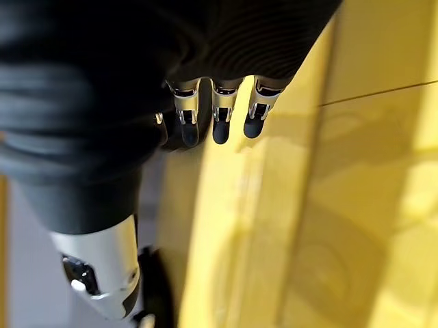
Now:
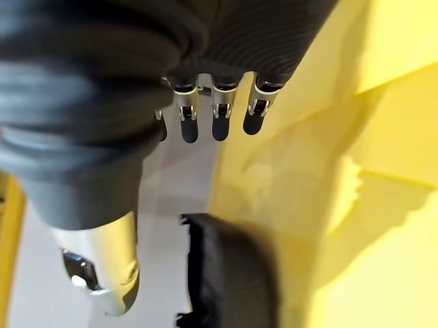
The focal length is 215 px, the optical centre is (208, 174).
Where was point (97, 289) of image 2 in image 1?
on the gripper
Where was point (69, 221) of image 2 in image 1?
on the gripper
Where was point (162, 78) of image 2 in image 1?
on the gripper
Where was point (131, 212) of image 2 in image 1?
on the gripper
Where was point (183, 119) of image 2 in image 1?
on the gripper
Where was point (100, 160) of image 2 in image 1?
on the gripper
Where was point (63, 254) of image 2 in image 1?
on the gripper
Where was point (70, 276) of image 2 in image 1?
on the gripper
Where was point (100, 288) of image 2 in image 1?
on the gripper
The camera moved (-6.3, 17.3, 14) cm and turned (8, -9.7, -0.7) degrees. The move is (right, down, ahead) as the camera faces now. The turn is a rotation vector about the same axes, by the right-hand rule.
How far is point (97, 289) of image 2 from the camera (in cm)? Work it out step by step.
Same point in image 1: it moves with the camera, so can't triangulate
Depth by eye ≈ 8.0 cm
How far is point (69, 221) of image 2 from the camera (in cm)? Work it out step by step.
Same point in image 1: it moves with the camera, so can't triangulate
Depth by eye ≈ 6.2 cm
